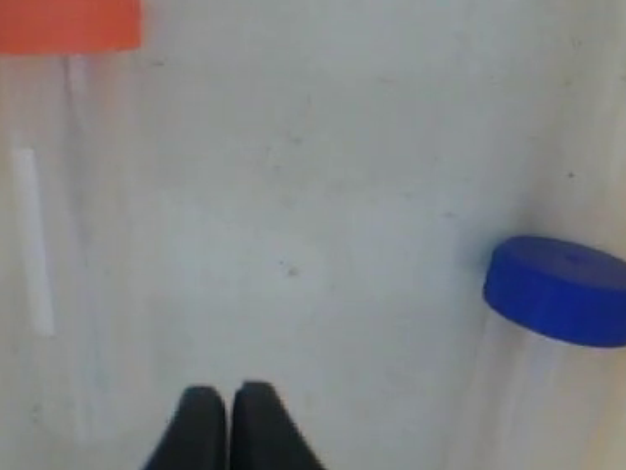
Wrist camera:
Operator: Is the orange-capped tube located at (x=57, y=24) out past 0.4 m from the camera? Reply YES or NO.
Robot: NO
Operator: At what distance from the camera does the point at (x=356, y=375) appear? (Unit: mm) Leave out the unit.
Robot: 219
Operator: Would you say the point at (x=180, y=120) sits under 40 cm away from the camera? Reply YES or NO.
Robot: YES
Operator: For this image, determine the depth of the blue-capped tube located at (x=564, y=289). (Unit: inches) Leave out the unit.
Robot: 7.3
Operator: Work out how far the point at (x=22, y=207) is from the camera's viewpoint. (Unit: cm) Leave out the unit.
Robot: 20.1
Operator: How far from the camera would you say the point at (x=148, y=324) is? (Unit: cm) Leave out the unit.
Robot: 21.3
